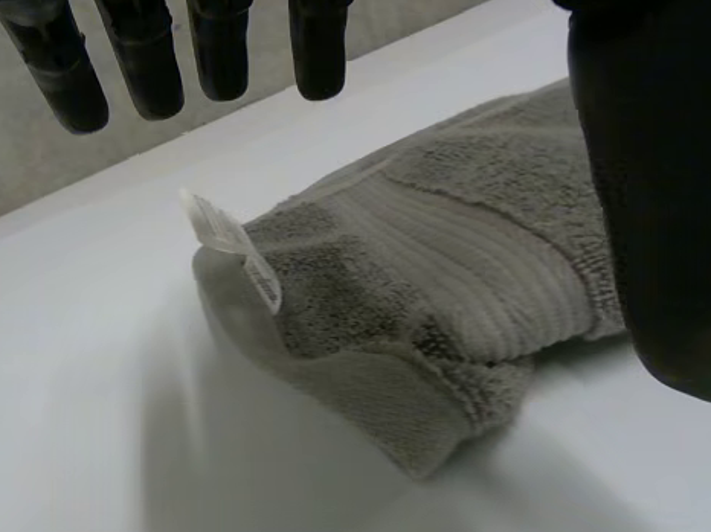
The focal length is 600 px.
Q1. distance from camera to the spot at x=19, y=180 (centimetres)?
A1. 62 cm.

Q2. What's the distance to the spot at x=86, y=5 from the camera position (centimetres)?
A2. 58 cm.

Q3. the spot at x=16, y=90 further from lens than the spot at x=244, y=198
A3. Yes.

Q4. What's the straight distance from the spot at x=244, y=198 over to the spot at x=16, y=90 (centimetres)?
A4. 31 cm.

Q5. Tell me the distance from the camera to the spot at x=395, y=5. [centimetres]
A5. 69 cm.

Q6. what depth is the spot at x=505, y=31 at
[centimetres]
A6. 61 cm.

